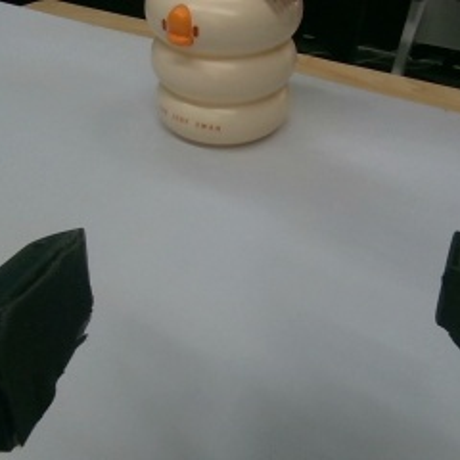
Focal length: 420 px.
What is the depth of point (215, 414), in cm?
16.3
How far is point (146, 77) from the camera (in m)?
0.39
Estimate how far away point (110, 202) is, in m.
0.26
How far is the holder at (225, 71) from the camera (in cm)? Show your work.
Physical size: about 9.1 cm
Edge pixels: (156, 72), (292, 72)
Apparent size = 292 - 156 = 136 px
Depth = focal length * physical size / apparent size = 420 * 9.1 / 136 = 28.1 cm
